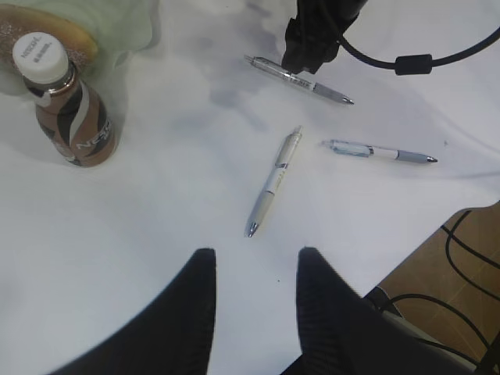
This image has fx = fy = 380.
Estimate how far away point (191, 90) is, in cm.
45.7
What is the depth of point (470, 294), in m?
1.257
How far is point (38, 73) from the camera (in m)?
0.263
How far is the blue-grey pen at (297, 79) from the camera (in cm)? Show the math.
Real size ≈ 14.7 cm
Endpoints: (244, 55), (350, 104)
Size in the image = √((350 - 244)² + (104 - 55)²) = 117 px
Depth = focal length · real size / size in the image = 380 · 14.7 / 117 = 47.7 cm
